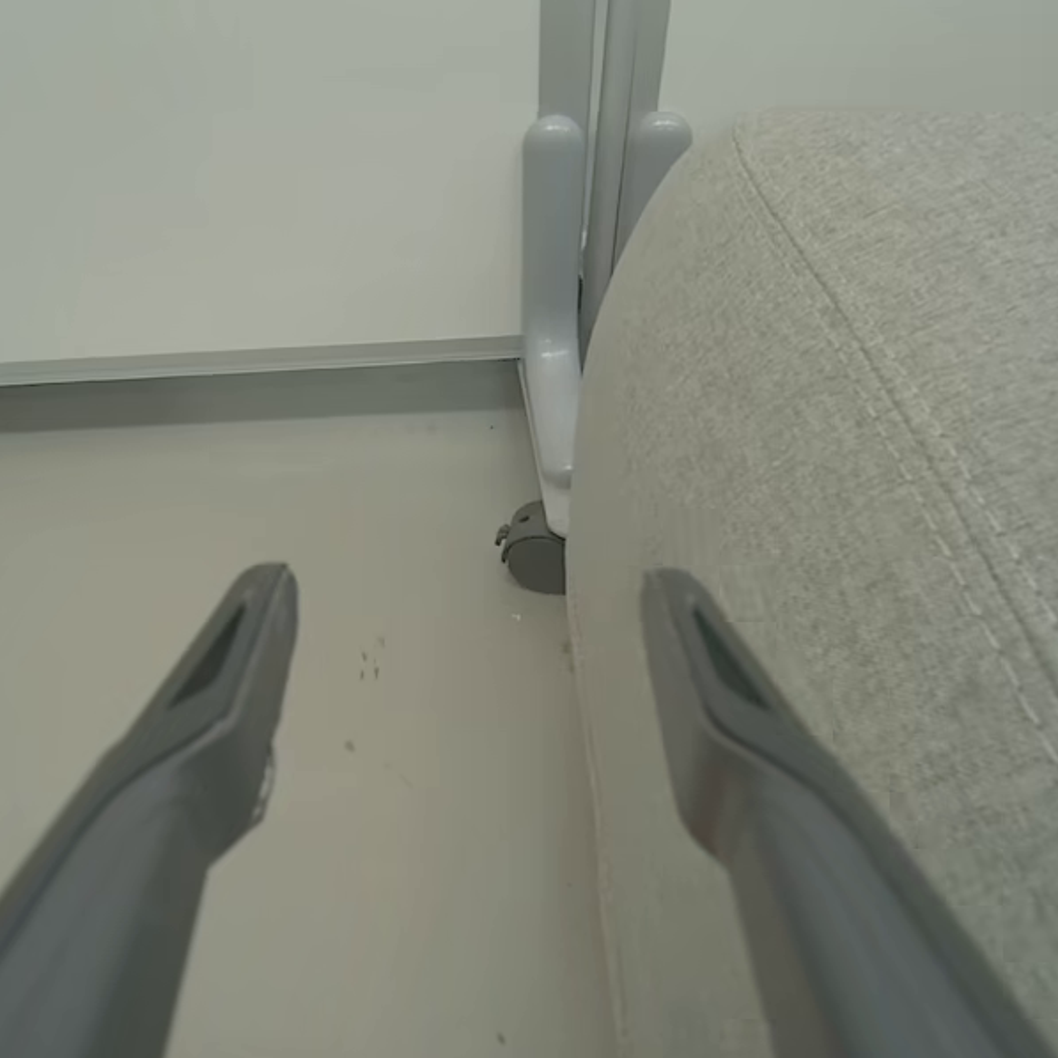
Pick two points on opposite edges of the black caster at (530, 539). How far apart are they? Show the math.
True size ≈ 5.6 cm
Edge pixels: (530, 504), (530, 591)
Apparent size = 591 - 504 = 87 px
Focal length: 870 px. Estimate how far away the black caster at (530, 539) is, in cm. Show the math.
Depth = focal length · true size / apparent size = 870 · 5.6 / 87 = 56.0 cm
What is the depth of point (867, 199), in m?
0.220
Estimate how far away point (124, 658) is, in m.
0.546
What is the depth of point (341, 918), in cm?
42.3
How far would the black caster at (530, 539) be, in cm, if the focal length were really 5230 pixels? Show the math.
Depth = focal length · true size / apparent size = 5230 · 5.6 / 87 = 336.6 cm
